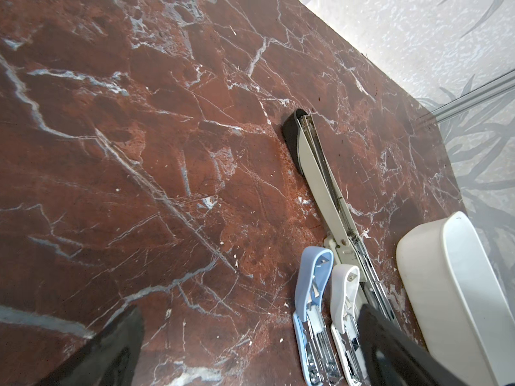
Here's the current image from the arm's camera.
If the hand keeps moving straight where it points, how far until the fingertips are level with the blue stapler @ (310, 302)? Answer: about 6.2 cm
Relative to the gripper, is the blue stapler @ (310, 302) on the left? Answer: no
